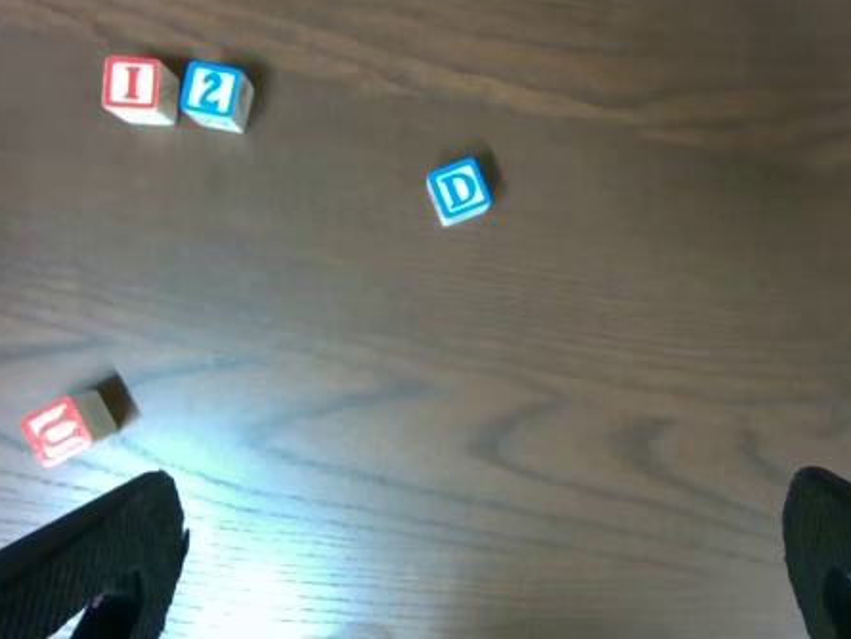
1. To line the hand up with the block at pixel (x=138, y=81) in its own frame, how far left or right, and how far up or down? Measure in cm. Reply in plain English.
The alignment correction needed for the block at pixel (x=138, y=81) in the tool frame is 19.3 cm to the left and 3.5 cm up.
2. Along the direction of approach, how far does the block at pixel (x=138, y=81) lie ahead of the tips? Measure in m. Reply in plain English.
Along the tool axis, the block at pixel (x=138, y=81) sits beyond the tool tip by 0.294 m.
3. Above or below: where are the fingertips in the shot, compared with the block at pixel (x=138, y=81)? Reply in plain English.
In the shot, the fingertips are below the block at pixel (x=138, y=81).
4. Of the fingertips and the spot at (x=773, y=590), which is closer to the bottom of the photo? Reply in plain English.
The spot at (x=773, y=590) is closer to the bottom edge than the fingertips.
